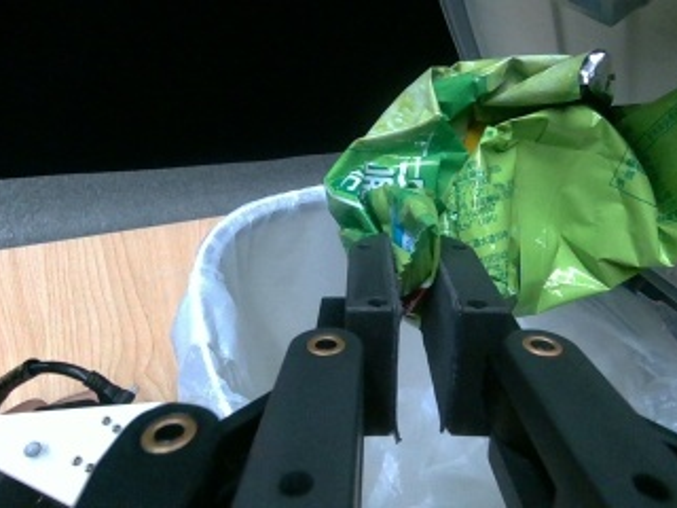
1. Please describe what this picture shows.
A black two-jawed gripper holds a crumpled green wrapper above a bin lined with a whitish plastic bag, beside a light wood-grain surface.
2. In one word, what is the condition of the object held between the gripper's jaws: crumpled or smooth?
Crumpled
3. Say the depth of pixel 185,123. [m]
1.317 m
4. Depth check: which is nearer the camera, pixel 87,26 or pixel 242,382?
pixel 242,382
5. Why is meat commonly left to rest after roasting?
Resting allows the juices to redistribute, so that less liquid is lost when the meat is carved.
6. How far does the camera sit from the crumpled green wrapper at pixel 549,180 (m)?
0.123 m
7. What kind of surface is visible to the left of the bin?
A light wood-grain surface
